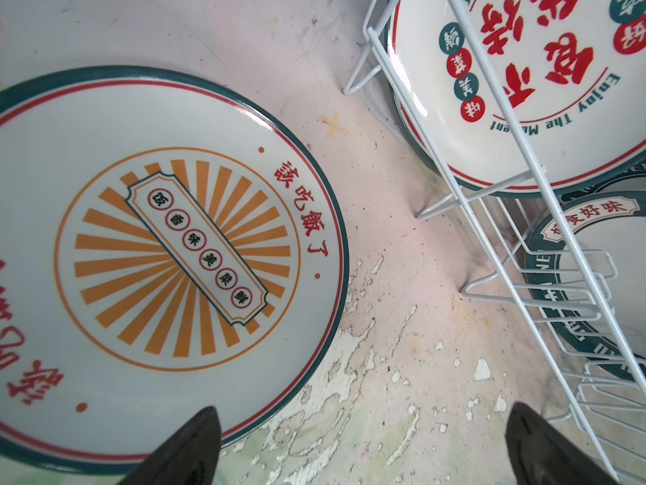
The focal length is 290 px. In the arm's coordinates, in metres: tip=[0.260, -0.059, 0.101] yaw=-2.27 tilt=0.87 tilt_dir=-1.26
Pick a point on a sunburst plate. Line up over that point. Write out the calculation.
Sunburst plate: pixel (149, 261)
Spot straight below the gripper: (276, 378)
Error right in the picture ≈ -0.068 m
Error up in the picture ≈ 0.058 m
Picture right, in the arm's axes = (cos(yaw), sin(yaw)) = (cos(-2.27), sin(-2.27)) = (-0.644, -0.765)
Picture up, in the arm's axes = (-sin(yaw), cos(yaw)) = (0.765, -0.644)
Move = error right × picture right + error up × picture up = -0.068 × (-0.644, -0.765) + 0.058 × (0.765, -0.644) = (0.088, 0.015) m
New position = tip + move = (0.260, -0.059) + (0.088, 0.015) = (0.348, -0.044) m
Distance to move = √(0.088² + 0.015²) = 0.089 m
Lined up before the move (within 0.02 m)? 0.089 ≥ 0.02, so no
